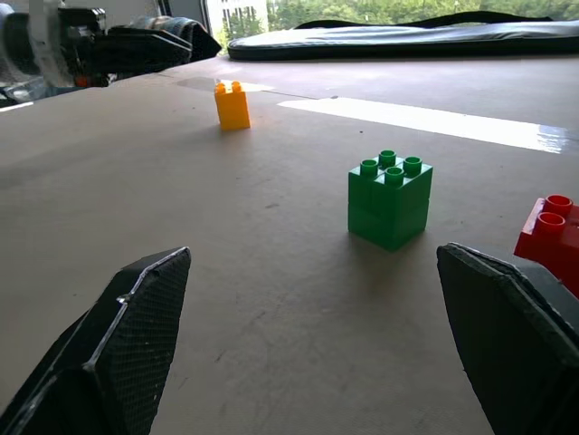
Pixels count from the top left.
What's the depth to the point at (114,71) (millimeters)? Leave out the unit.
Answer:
317
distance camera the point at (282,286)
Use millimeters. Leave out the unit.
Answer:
173
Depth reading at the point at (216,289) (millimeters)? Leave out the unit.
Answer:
176
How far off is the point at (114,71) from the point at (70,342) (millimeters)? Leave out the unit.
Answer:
320
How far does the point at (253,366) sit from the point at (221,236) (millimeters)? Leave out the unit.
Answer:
91
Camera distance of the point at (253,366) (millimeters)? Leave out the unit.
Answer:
138
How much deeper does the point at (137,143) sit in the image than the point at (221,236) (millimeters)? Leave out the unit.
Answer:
145
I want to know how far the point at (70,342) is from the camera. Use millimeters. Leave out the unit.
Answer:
61
